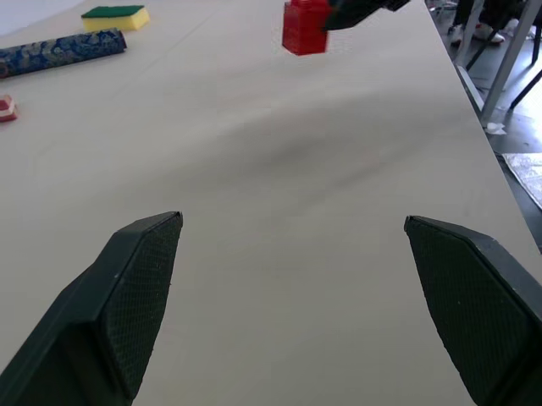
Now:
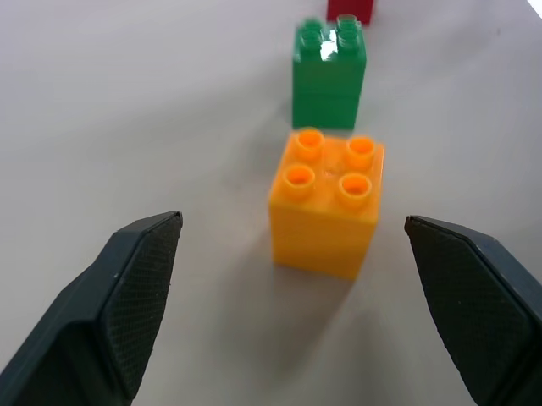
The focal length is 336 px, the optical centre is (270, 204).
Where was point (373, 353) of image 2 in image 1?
out of view
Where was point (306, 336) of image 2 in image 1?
out of view
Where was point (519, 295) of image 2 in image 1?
on the gripper
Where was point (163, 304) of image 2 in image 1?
on the gripper
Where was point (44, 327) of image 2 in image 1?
on the gripper
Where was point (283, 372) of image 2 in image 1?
out of view
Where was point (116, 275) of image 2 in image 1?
on the gripper
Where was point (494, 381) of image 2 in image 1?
on the gripper
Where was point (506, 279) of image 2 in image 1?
on the gripper
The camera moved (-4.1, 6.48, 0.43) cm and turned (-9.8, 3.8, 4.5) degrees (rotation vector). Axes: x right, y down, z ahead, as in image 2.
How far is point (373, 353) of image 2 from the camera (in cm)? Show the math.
In image 1: out of view, so can't triangulate
Depth by eye ≈ 10.8 cm
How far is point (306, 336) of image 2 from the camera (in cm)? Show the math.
In image 1: out of view, so can't triangulate
Depth by eye ≈ 11.2 cm
